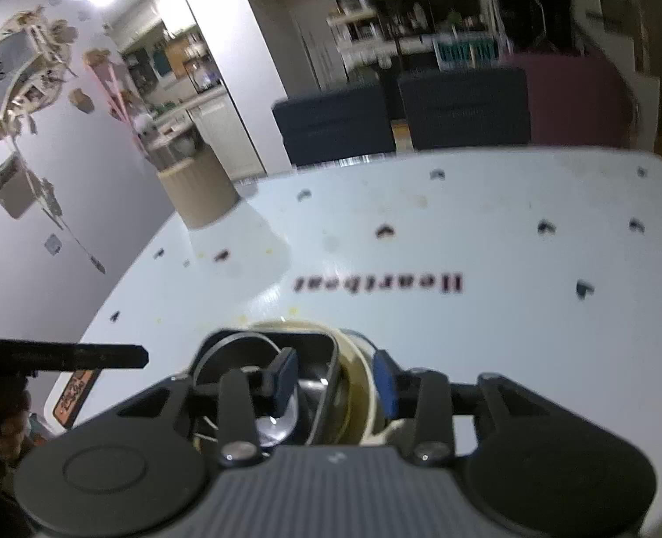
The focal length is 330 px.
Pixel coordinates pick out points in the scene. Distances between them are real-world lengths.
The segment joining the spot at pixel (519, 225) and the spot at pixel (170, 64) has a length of 11 ft.
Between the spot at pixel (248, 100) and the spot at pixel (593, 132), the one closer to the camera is the spot at pixel (593, 132).
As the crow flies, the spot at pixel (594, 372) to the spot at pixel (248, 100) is 8 ft.
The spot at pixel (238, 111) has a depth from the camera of 7 ft.
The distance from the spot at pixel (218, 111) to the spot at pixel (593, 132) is 8 ft.
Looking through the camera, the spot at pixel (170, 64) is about 8 ft away.
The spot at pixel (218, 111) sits 7 ft from the camera.
